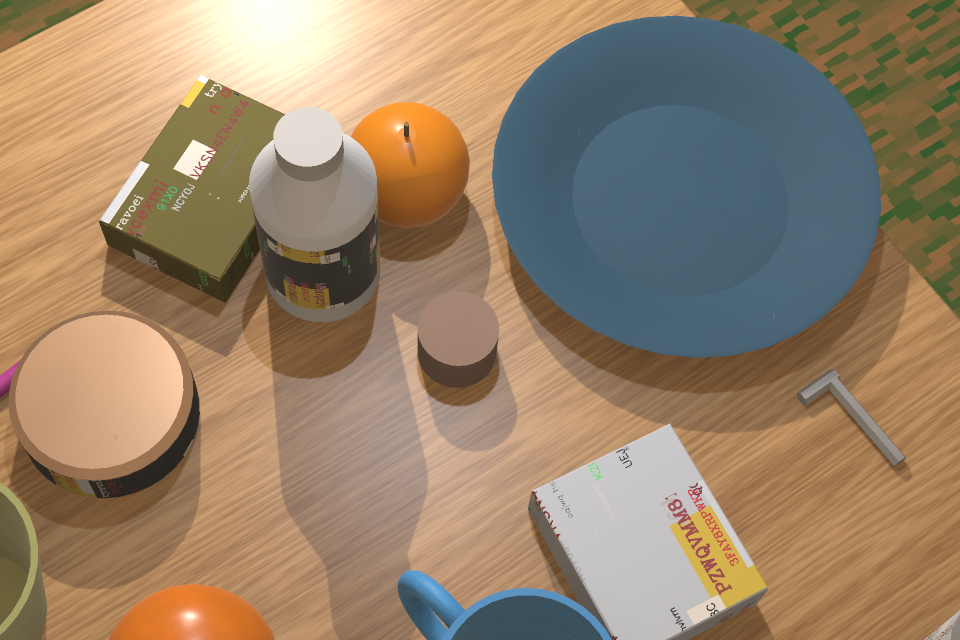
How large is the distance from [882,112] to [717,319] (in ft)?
2.964

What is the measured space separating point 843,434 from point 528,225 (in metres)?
0.186

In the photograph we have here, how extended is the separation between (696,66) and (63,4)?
3.186 feet

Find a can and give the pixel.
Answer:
[105,404]

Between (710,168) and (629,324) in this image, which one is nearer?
(629,324)

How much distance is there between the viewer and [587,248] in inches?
32.74

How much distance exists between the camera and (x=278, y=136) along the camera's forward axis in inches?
27.82

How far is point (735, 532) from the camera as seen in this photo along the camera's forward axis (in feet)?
2.454

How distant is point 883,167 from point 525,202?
87.7 cm

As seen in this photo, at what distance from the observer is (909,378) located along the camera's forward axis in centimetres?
81.4

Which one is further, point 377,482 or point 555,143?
point 555,143

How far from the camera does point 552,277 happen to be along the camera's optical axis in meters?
0.807

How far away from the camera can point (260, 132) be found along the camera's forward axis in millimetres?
826

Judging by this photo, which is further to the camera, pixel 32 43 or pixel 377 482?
pixel 32 43

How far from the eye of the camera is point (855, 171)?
2.750 feet

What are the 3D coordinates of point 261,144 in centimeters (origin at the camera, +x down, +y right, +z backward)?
(-8.8, -11.0, -82.4)

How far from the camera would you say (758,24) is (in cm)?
168.0

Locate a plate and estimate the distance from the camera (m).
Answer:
(686, 186), 0.850 m

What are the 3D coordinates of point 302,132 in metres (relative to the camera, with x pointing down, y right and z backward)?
(-0.081, -0.077, -0.708)
